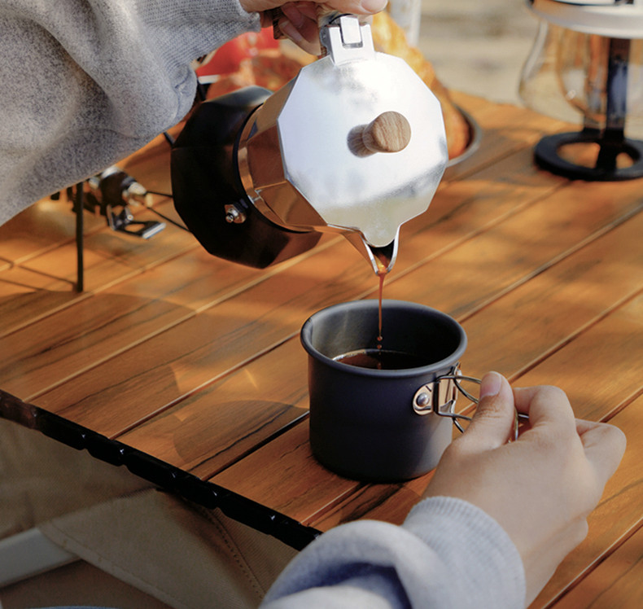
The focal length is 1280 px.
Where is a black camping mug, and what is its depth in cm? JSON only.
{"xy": [382, 397], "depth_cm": 63.2}
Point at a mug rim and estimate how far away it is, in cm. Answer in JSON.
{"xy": [386, 371], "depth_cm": 62.6}
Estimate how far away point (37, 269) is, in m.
0.912
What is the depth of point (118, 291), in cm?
87.7
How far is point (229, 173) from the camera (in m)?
0.727
